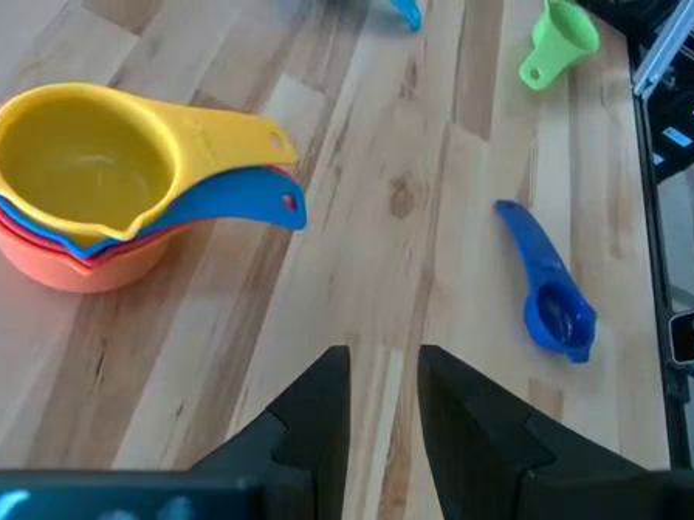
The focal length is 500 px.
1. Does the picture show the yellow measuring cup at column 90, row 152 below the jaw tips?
no
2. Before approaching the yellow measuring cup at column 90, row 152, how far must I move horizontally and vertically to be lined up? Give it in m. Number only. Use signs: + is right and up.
-0.130, +0.033
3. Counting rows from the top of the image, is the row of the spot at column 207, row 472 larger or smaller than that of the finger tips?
larger
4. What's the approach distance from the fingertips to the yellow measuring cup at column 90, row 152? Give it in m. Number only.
0.144
